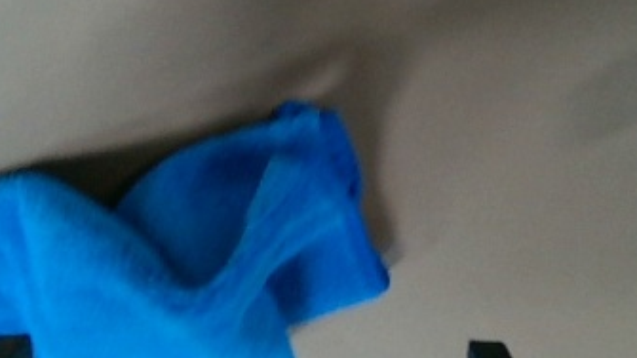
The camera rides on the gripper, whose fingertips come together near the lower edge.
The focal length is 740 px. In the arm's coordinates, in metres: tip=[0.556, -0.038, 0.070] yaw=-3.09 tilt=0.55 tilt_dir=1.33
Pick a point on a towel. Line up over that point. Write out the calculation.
Towel: pixel (158, 303)
Going straight down, the gripper lands at: (298, 178)
Error right in the image: about -0.045 m
Error up in the image: about -0.054 m
Image right, in the arm's axes = (cos(yaw), sin(yaw)) = (cos(-3.09), sin(-3.09)) = (-0.999, -0.052)
Image up, in the arm's axes = (-sin(yaw), cos(yaw)) = (0.052, -0.999)
Move = error right * image right + error up * image up = -0.045 * (-0.999, -0.052) + (-0.054) * (0.052, -0.999) = (0.042, 0.056) m
New position = tip + move = (0.556, -0.038) + (0.042, 0.056) = (0.598, 0.018) m
Length of the move = sqrt(0.042^2 + 0.056^2) = 0.070 m
Already lined up (within 0.02 m)? 0.070 >= 0.02, so no
